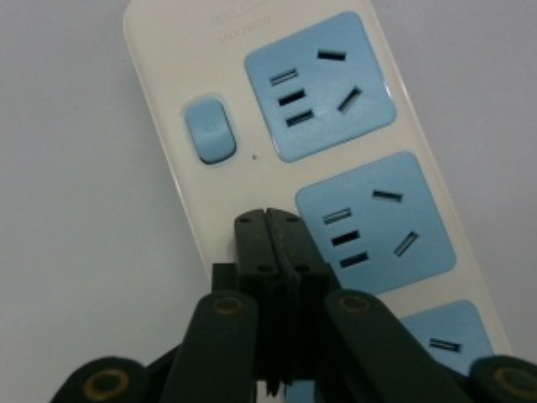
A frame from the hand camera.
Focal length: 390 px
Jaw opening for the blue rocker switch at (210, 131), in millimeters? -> I'd say 11 millimeters.
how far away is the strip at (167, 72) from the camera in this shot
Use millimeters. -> I'd say 116 millimeters.
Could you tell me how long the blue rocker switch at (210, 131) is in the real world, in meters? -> I'd guess 0.018 meters.
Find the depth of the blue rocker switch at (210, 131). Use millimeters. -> It's roughly 112 millimeters from the lens.
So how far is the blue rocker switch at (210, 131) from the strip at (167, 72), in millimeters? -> About 23 millimeters.
